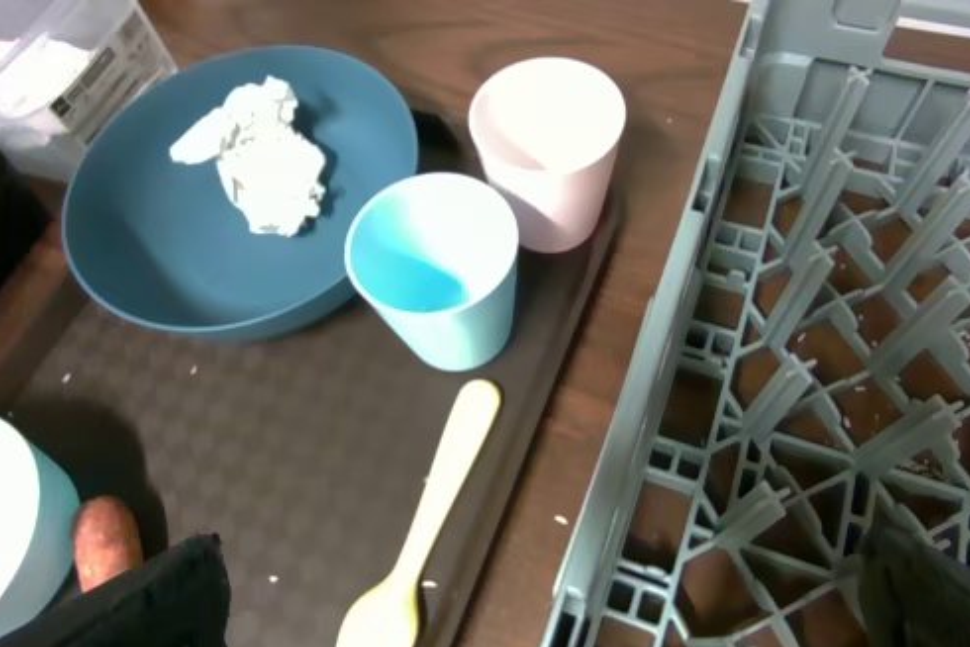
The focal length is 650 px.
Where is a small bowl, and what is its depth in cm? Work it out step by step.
Position in the image: (194, 277)
Endpoints: (166, 330), (307, 48)
Size in the image = √((307 - 166)² + (330 - 48)²) = 315 px
Physical size ≈ 19.1 cm
Distance = focal length · physical size / size in the image = 650 · 19.1 / 315 = 39.4 cm
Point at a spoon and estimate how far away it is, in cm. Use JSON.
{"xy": [381, 622], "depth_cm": 29.1}
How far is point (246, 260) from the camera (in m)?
0.385
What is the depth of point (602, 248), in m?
0.368
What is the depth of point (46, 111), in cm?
36.8
